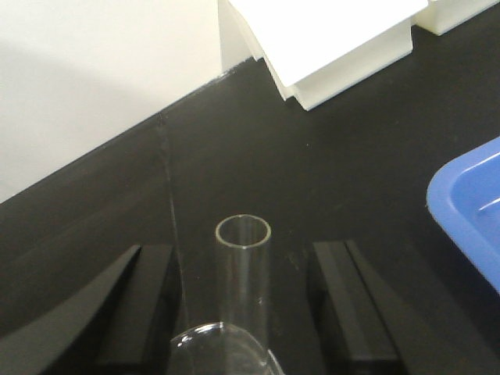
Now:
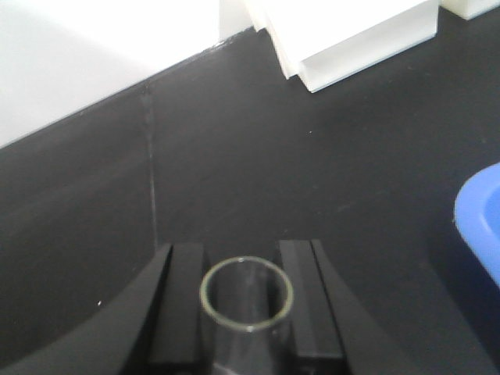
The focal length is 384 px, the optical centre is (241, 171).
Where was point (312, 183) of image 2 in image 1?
[312, 188]
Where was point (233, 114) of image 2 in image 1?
[239, 135]
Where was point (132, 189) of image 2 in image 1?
[154, 209]
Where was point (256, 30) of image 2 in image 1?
[255, 59]
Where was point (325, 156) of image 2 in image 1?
[321, 164]
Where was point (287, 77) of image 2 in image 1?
[285, 99]
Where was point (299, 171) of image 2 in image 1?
[300, 179]
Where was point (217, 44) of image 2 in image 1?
[221, 74]
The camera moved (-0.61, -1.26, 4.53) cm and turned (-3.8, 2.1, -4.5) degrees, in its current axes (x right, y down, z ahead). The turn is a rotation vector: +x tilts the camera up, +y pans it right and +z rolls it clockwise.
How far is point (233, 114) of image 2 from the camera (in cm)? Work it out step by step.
Same point in image 1: (239, 135)
Lens distortion: small
Without the rotation = (239, 135) rotated by (3.8, -2.1, 4.5) degrees = (229, 108)
Shift in y = 108 - 114 = -6 px, too small to triangulate
Depth by eye ≈ 41.4 cm
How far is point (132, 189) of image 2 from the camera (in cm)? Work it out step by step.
Same point in image 1: (154, 209)
Lens distortion: small
Without the rotation = (154, 209) rotated by (3.8, -2.1, 4.5) degrees = (138, 176)
Shift in y = 176 - 189 = -13 px
Pixels from centre = 176 - 171 = 5 px
Depth = (focal length · move down - pixels from centre · move ahead) / shift = (384 · (-1.26) - 5 · 4.53) / (-13) = (-483.84 - 22.65) / (-13) = -506.49 / (-13) = 39.0 cm
